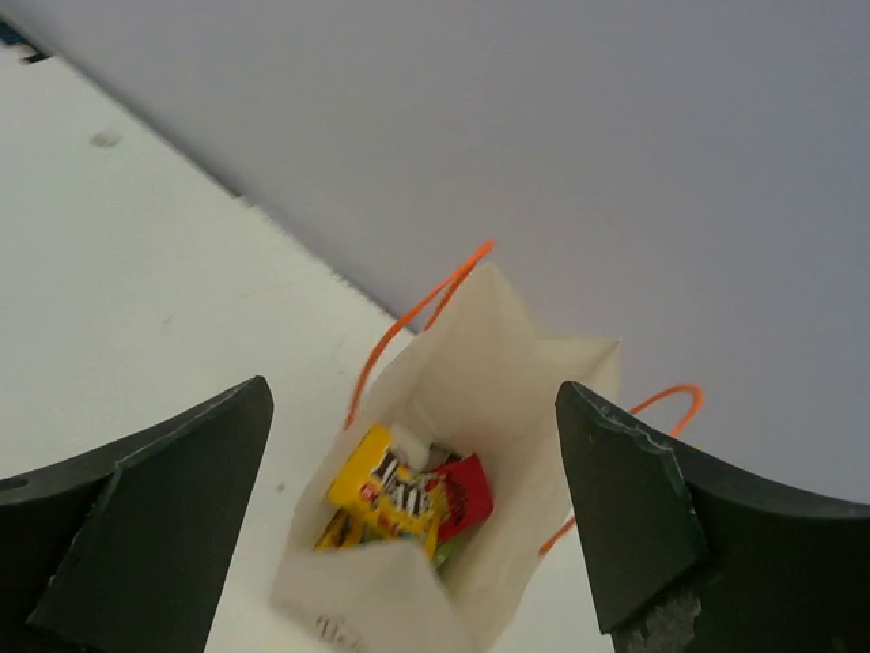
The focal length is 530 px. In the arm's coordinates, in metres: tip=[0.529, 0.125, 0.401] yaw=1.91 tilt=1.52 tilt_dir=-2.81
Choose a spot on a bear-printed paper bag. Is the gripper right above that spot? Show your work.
Bear-printed paper bag: at (472, 387)
Where the gripper would land: (293, 604)
Gap right in the image ≈ 0.100 m
Gap up in the image ≈ 0.136 m
Image right, in the arm's axes = (cos(yaw), sin(yaw)) = (cos(1.91), sin(1.91)) = (-0.333, 0.943)
Image up, in the arm's axes = (-sin(yaw), cos(yaw)) = (-0.943, -0.333)
Move = gap right × image right + gap up × image up = 0.100 × (-0.333, 0.943) + 0.136 × (-0.943, -0.333) = (-0.162, 0.049) m
Target = tip + move = (0.529, 0.125) + (-0.162, 0.049) = (0.367, 0.174) m
Length of the move = √((-0.162)² + 0.049²) = 0.169 m
Lined up (within 0.02 m)? 0.169 ≥ 0.02, so no
